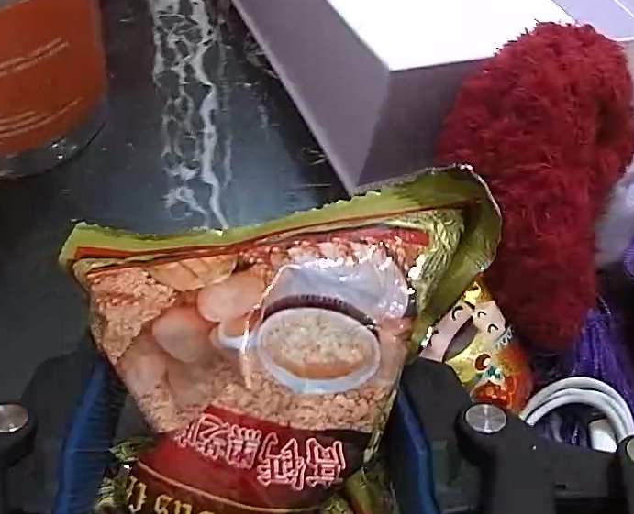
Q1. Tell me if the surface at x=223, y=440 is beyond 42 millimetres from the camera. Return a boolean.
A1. True

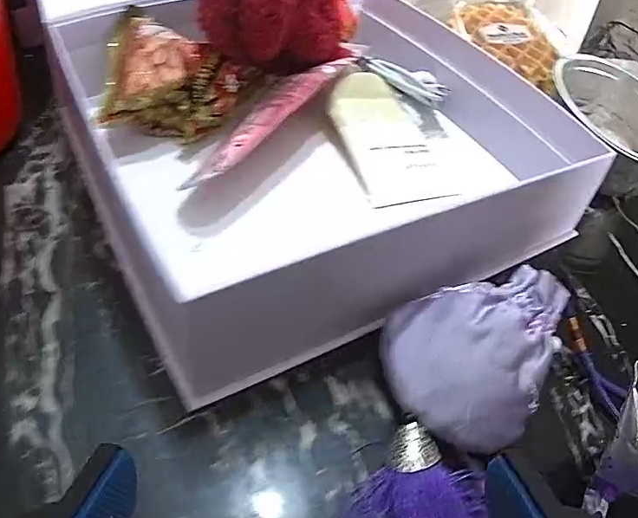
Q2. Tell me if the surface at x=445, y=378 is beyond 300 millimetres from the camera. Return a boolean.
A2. False

